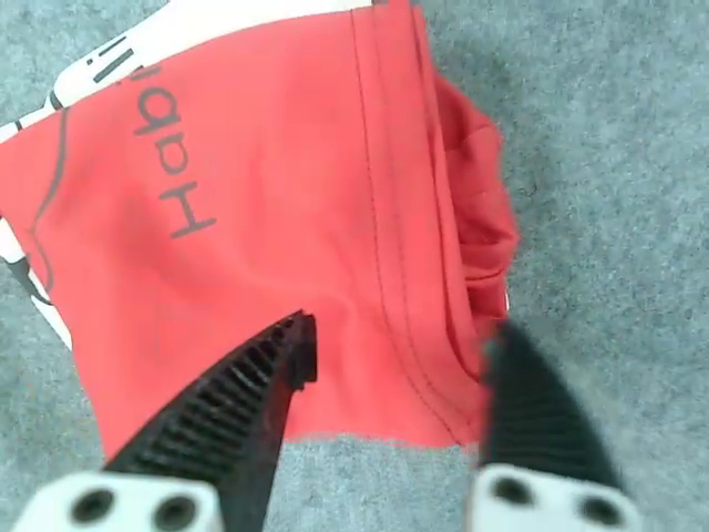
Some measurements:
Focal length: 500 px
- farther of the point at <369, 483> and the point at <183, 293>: The point at <369, 483>
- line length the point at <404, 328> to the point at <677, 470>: 0.166 meters
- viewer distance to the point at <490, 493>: 0.076 meters
